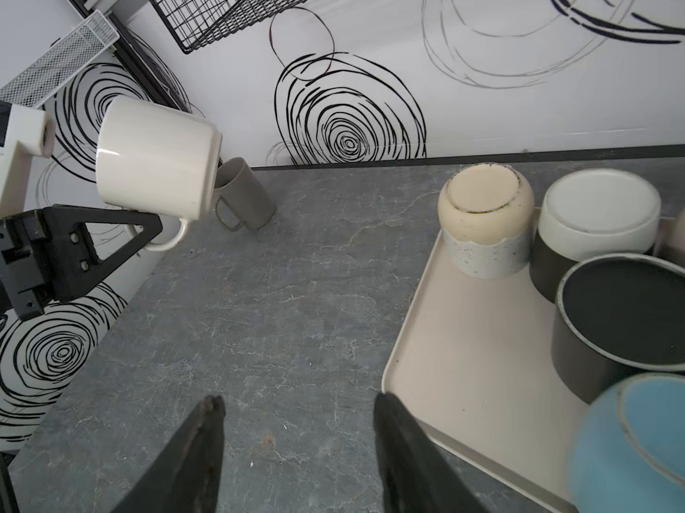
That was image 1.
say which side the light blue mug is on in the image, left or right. right
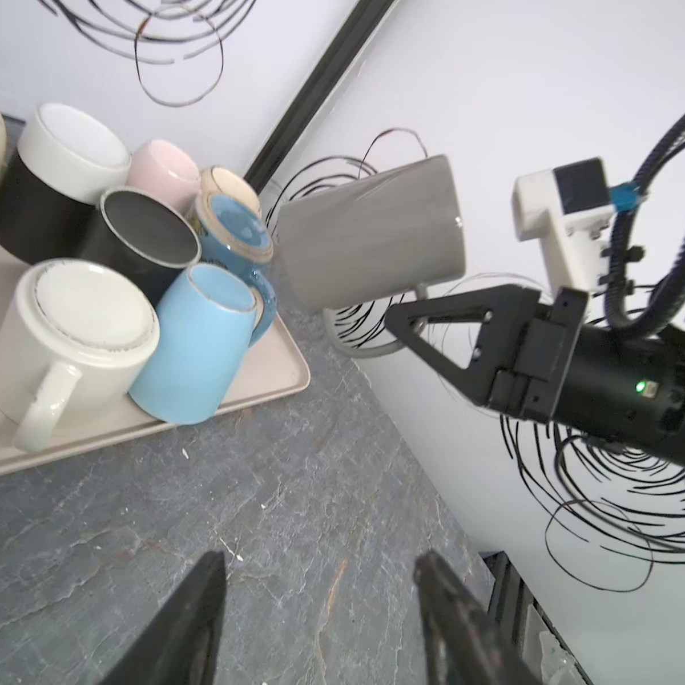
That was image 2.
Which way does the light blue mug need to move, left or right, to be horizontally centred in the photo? right
